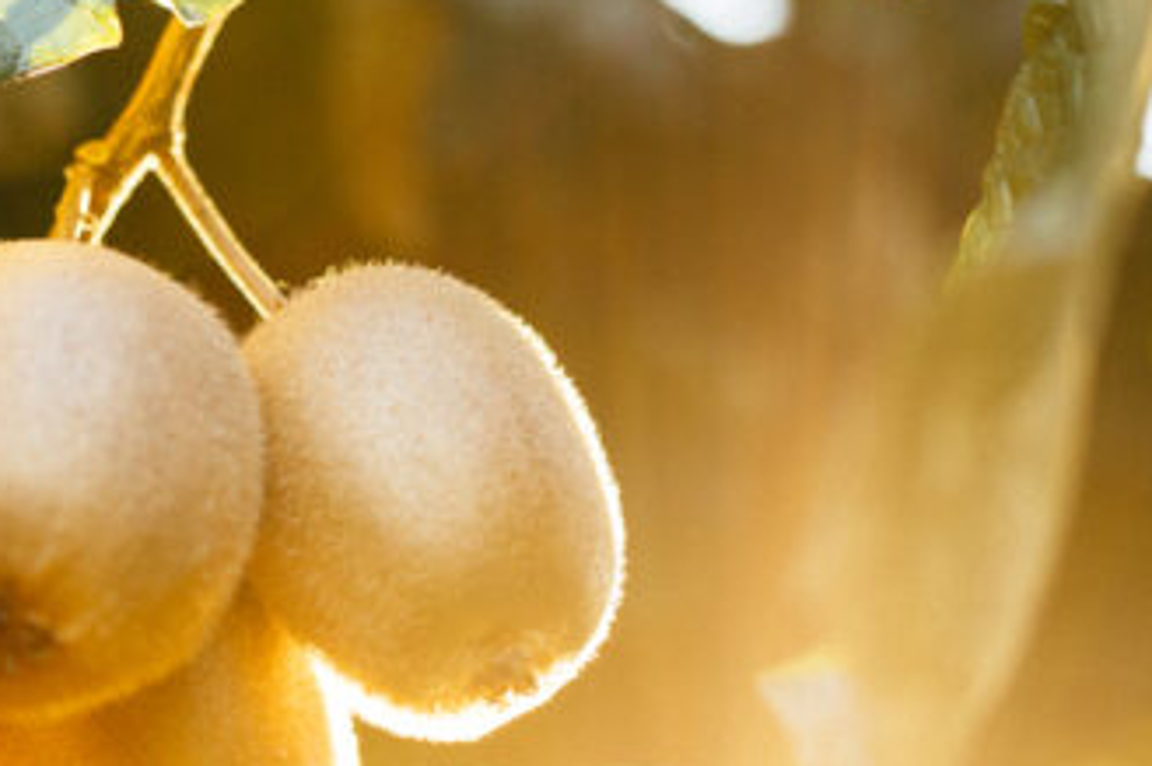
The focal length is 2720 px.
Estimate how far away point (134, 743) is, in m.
0.342
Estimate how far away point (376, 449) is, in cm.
34.7
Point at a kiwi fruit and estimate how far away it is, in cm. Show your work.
Pixel: (50, 473)
Opposite edges: (29, 243), (71, 711)
Apparent size = sqrt((71 - 29)^2 + (711 - 243)^2) = 470 px
Actual size: about 5.5 cm
Depth = focal length * actual size / apparent size = 2720 * 5.5 / 470 = 31.8 cm
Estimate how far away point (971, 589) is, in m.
0.245
